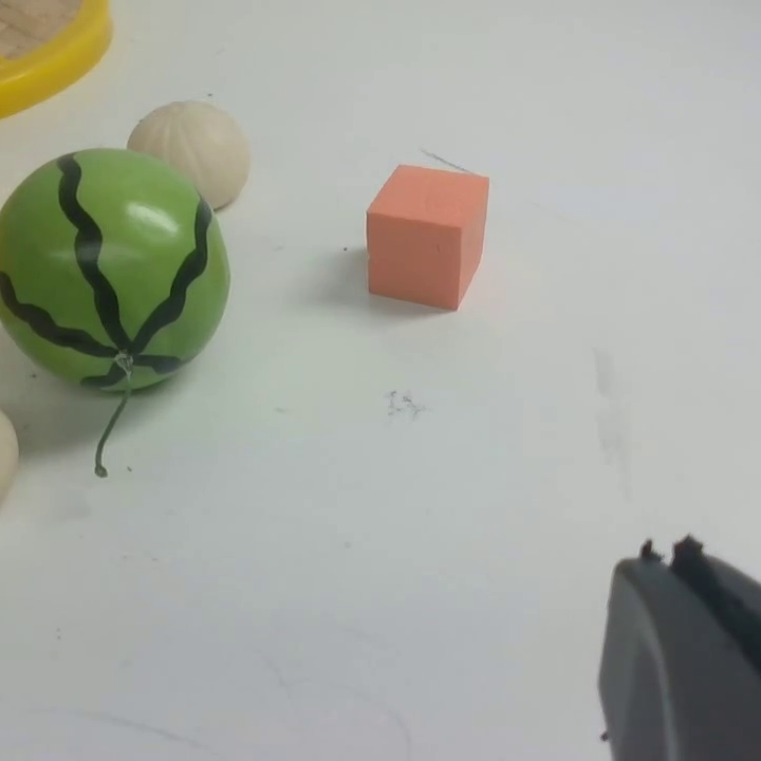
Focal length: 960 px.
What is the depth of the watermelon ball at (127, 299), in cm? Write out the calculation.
Real size ≈ 7.2 cm
Edge pixels: (43, 166), (173, 373)
Size in pixels = √((173 - 43)² + (373 - 166)²) = 244 px
Depth = focal length · real size / size in pixels = 960 · 7.2 / 244 = 28.3 cm
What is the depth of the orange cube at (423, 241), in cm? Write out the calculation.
Real size ≈ 4.7 cm
Edge pixels: (415, 301), (433, 169)
Size in pixels = √((433 - 415)² + (301 - 169)²) = 133 px
Depth = focal length · real size / size in pixels = 960 · 4.7 / 133 = 33.9 cm
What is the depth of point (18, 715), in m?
0.23
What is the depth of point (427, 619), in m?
0.24
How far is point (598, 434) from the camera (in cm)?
28.6
